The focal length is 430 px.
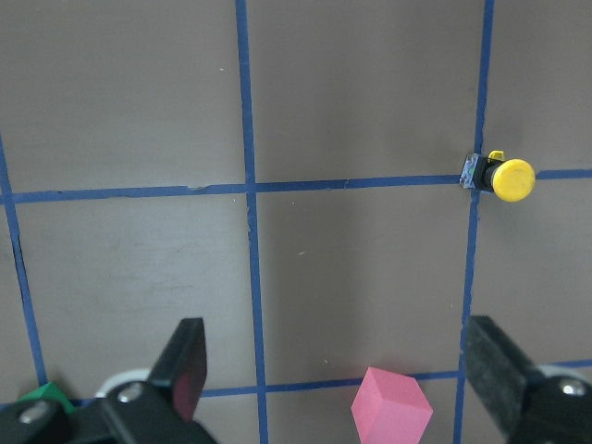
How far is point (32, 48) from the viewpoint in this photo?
0.390m

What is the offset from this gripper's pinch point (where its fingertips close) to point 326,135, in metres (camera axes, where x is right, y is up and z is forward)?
(0.011, 0.124, 0.273)

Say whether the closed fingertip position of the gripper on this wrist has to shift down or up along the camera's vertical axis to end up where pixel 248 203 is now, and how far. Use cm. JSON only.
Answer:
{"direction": "up", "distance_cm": 5.6}

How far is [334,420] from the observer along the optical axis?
1.689ft

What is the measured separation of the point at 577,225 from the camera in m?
0.481

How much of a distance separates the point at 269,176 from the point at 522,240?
28.8 centimetres

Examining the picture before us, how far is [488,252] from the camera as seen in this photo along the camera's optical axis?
479 millimetres

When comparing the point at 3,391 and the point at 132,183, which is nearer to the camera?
the point at 132,183

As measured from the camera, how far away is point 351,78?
16.58 inches

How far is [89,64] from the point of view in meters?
0.398

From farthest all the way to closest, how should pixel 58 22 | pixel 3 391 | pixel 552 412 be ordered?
pixel 3 391
pixel 58 22
pixel 552 412

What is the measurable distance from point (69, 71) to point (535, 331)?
0.569 metres

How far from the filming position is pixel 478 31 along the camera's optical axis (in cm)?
42.1

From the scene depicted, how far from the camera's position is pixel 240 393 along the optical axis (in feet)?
1.623

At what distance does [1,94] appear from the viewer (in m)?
0.397

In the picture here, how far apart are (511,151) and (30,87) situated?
0.476m

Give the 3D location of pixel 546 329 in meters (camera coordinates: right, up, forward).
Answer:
(0.287, -0.129, 0.511)

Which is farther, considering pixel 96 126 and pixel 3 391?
pixel 3 391

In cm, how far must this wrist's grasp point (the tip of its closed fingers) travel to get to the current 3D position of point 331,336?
34.1

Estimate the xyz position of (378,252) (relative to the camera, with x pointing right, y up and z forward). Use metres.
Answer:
(0.081, -0.034, 0.468)

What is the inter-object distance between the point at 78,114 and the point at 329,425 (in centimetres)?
43.6

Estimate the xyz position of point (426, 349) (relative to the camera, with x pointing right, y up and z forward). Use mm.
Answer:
(143, -150, 502)

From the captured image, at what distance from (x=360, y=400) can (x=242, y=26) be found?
16.37 inches

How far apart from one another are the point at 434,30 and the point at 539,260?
0.911 feet

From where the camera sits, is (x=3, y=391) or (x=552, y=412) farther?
(x=3, y=391)

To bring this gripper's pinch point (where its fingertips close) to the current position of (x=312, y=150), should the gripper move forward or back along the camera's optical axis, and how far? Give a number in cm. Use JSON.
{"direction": "forward", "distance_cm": 27.6}

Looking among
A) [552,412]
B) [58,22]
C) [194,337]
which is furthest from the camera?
[58,22]
